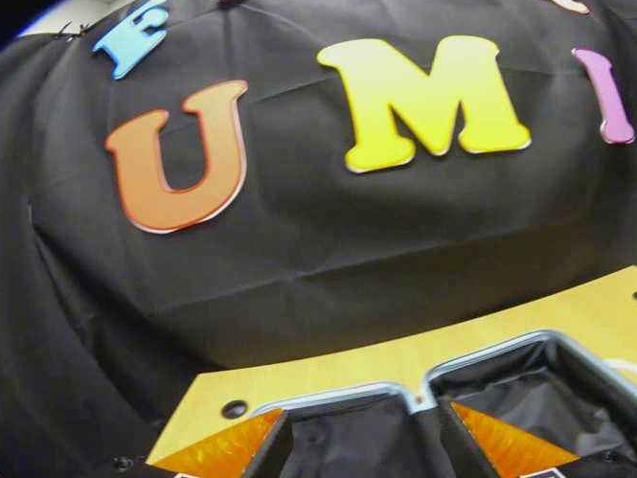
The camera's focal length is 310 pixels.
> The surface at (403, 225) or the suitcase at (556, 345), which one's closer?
In the depth comparison of the suitcase at (556, 345) and the surface at (403, 225), the closer one is the suitcase at (556, 345).
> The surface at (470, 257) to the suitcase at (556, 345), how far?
In the real scene, the surface at (470, 257) and the suitcase at (556, 345) are separated by 22.4 cm, point to point.
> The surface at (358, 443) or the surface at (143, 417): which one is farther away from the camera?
Comparing how far the surface at (358, 443) and the surface at (143, 417) are from the camera, the farther is the surface at (143, 417).
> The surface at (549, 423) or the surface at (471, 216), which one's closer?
Of the surface at (471, 216) and the surface at (549, 423), the shallower in depth is the surface at (549, 423).
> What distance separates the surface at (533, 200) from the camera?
From the viewpoint of this photo, the surface at (533, 200) is 44.1 cm away.
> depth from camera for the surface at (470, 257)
The photo places the surface at (470, 257) at a depth of 46.8 cm.
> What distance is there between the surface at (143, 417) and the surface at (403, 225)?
A string stretched from the surface at (143, 417) to the surface at (403, 225) would measure 75.5 cm.
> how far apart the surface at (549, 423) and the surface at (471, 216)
The direct distance between the surface at (549, 423) and the surface at (471, 216) works out to 36.9 cm.
